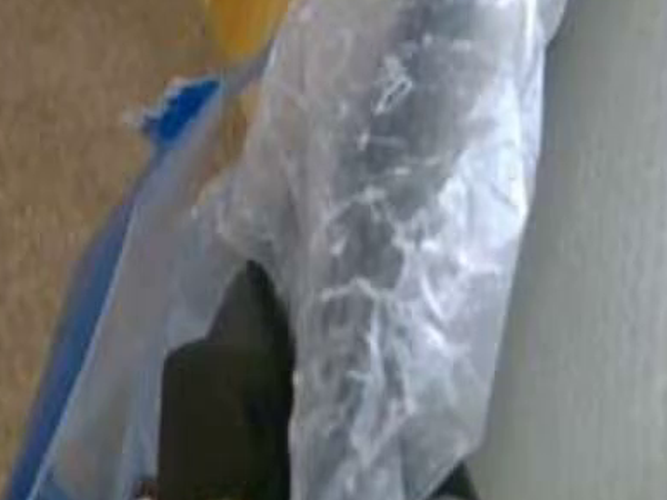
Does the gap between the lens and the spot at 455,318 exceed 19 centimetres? No.
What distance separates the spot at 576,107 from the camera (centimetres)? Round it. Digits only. 14
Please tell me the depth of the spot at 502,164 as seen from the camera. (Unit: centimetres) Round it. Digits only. 10
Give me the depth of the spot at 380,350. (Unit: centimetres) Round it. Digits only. 10
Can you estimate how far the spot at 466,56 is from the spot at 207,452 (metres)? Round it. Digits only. 0.05
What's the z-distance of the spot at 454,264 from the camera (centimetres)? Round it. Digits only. 10
